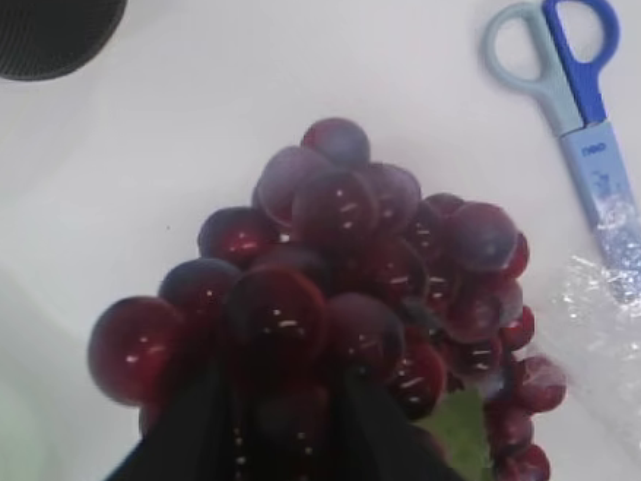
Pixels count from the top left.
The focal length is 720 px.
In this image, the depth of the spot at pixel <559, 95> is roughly 282 mm.
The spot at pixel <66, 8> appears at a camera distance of 241 mm.
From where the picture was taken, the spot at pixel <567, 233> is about 285 mm away.
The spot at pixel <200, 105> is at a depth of 284 mm.
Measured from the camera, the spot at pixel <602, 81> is 290 mm away.
